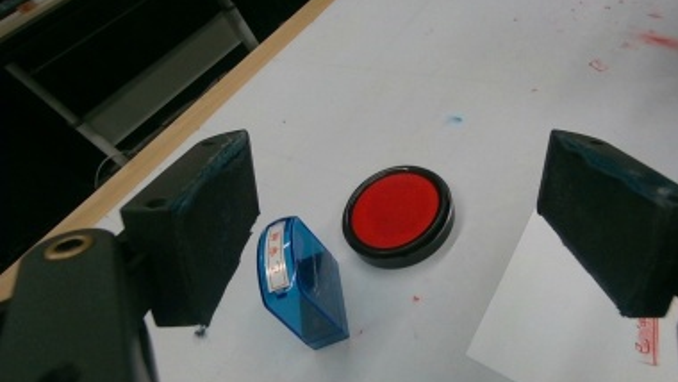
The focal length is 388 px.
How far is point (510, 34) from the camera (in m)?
0.33
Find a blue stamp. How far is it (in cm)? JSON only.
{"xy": [302, 279], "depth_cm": 17.6}
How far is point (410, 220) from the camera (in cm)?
22.4
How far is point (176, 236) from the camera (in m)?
0.07
